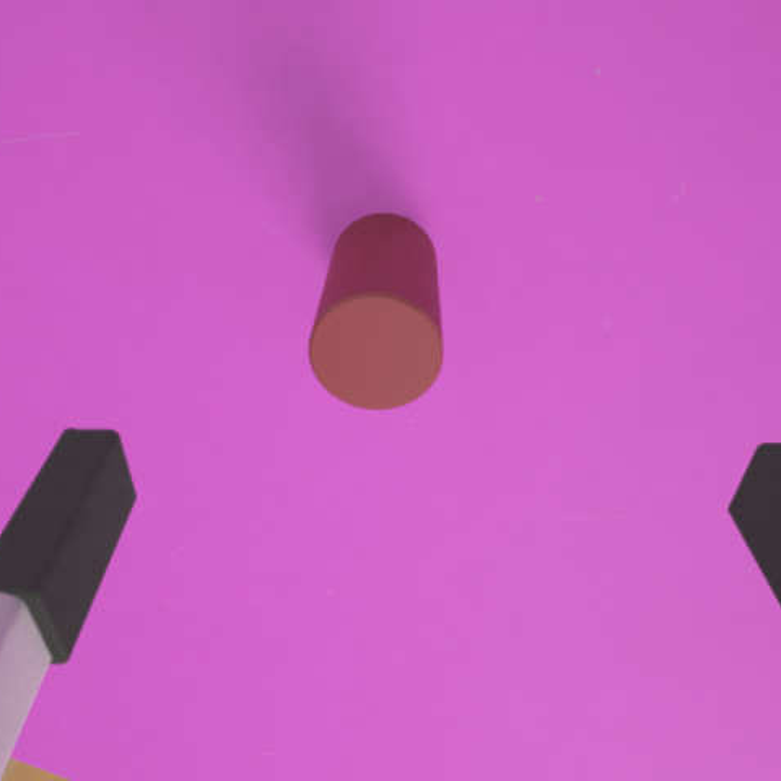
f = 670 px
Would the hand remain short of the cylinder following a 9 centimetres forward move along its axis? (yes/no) no
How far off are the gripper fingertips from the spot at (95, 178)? 14.0 centimetres
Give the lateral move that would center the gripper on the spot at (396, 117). 0.6 centimetres left
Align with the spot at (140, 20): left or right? left
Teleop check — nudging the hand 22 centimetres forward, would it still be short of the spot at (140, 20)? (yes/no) no
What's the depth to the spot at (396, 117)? 17.8 centimetres
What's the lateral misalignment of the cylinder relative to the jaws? 1.0 centimetres left
